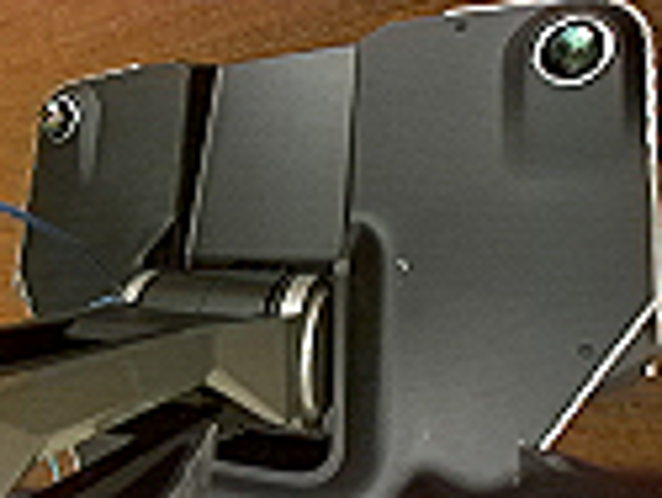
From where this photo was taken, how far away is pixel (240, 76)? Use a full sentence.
From where the picture was taken, pixel (240, 76) is about 549 millimetres away.
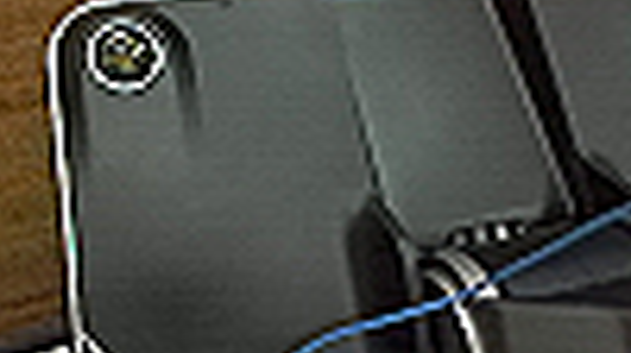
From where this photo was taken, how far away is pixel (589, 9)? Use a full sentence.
From where the picture was taken, pixel (589, 9) is about 543 millimetres away.
